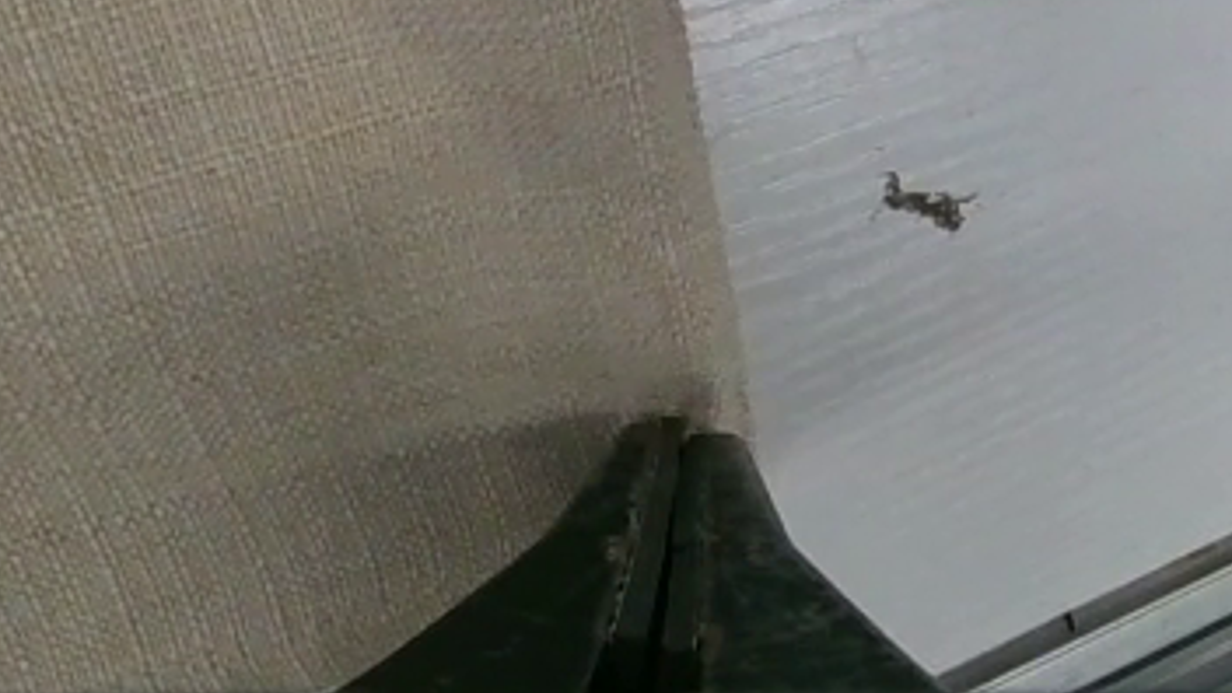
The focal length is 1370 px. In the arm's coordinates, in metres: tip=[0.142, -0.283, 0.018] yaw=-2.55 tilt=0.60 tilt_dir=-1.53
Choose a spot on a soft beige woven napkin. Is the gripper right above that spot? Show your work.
Soft beige woven napkin: at (162, 232)
Where the gripper would land: (660, 419)
Gap right in the picture ≈ -0.049 m
Gap up in the picture ≈ 0.029 m
Picture right, in the arm's axes = (cos(yaw), sin(yaw)) = (cos(-2.55), sin(-2.55)) = (-0.830, -0.558)
Picture up, in the arm's axes = (-sin(yaw), cos(yaw)) = (0.558, -0.830)
Move = gap right × picture right + gap up × picture up = -0.049 × (-0.830, -0.558) + 0.029 × (0.558, -0.830) = (0.057, 0.003) m
Goal = tip + move = (0.142, -0.283) + (0.057, 0.003) = (0.199, -0.280) m
Length of the move = √(0.057² + 0.003²) = 0.057 m
Lined up (within 0.02 m)? 0.057 ≥ 0.02, so no
